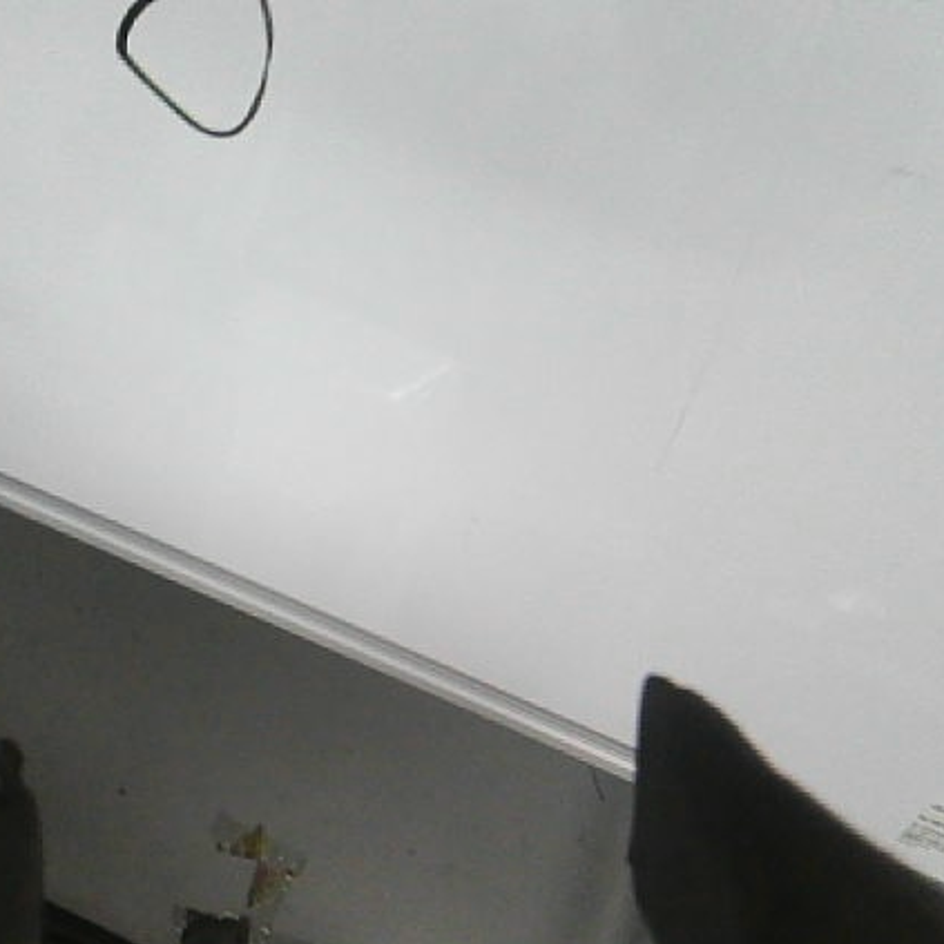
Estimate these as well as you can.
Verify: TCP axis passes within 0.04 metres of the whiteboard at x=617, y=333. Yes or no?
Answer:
No
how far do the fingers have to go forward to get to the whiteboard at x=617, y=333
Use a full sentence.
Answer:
The remaining forward travel before the fingers are even with the whiteboard at x=617, y=333 is 0.256 metres.
